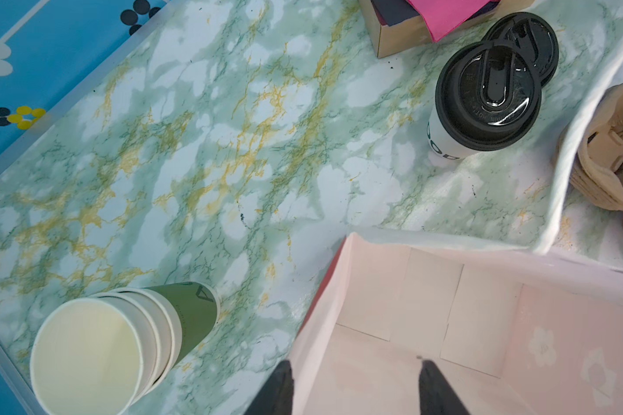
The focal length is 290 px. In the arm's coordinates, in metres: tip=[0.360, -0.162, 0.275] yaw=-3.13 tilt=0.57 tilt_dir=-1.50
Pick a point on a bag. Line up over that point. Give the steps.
Bag: at (598, 373)
Where the gripper would land: (359, 275)
Offset right in the picture ≈ 0.179 m
Offset up in the picture ≈ -0.055 m
Picture right, in the arm's axes = (cos(yaw), sin(yaw)) = (cos(-3.13), sin(-3.13)) = (-1.000, -0.012)
Picture up, in the arm's axes = (-sin(yaw), cos(yaw)) = (0.012, -1.000)
Move = offset right × picture right + offset up × picture up = 0.179 × (-1.000, -0.012) + (-0.055) × (0.012, -1.000) = (-0.180, 0.053) m
Target = tip + move = (0.360, -0.162) + (-0.180, 0.053) = (0.180, -0.109) m
Length of the move = √((-0.180)² + 0.053²) = 0.188 m
Lined up to begin with (within 0.02 m)? 0.188 ≥ 0.02, so no
